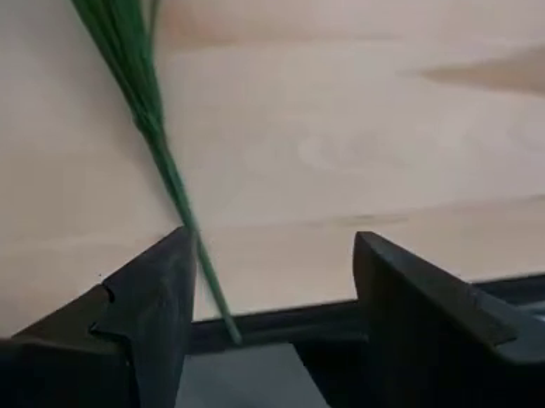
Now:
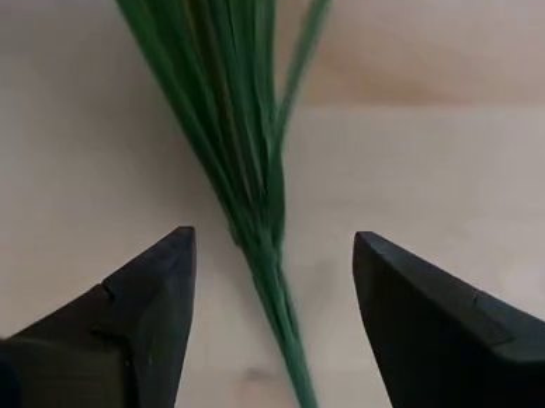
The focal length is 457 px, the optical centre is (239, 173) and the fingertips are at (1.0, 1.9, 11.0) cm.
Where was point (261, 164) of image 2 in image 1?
[144, 76]
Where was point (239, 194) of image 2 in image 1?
[135, 93]
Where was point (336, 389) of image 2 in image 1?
[223, 243]
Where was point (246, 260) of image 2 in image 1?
[144, 137]
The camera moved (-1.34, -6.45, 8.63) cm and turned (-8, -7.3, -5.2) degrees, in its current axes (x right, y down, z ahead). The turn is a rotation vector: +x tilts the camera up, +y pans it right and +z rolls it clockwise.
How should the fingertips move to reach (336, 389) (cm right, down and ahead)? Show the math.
Same point in image 1: (223, 243)
Lens distortion: small
With the camera's turn undone = (223, 243) rotated by (8, 7.3, 5.2) degrees = (278, 180)
Shift in y = 180 − 389 = -209 px
Pixels from centre = 180 − 173 = 7 px
Depth = (focal length × move down − pixels from centre × move ahead) ÷ shift = (457 × (-6.45) − 7 × 8.63) ÷ (-209) = (-2947.65 − 60.41) ÷ (-209) = -3008.06 ÷ (-209) = 14.4 cm
Right of the camera = (x − centre x) × depth ÷ focal length = (336 − 239) × 14.4 ÷ 457 = 3.1 cm
Down from the camera = (y − centre y) × depth ÷ focal length = (389 − 173) × 14.4 ÷ 457 = 6.8 cm
Offset = (right, down, depth) − fingertips = (3.1, 6.8, 14.4) − (1.0, 1.9, 11.0) = (2.1, 4.9, 3.4) cm
Between the fingers? no
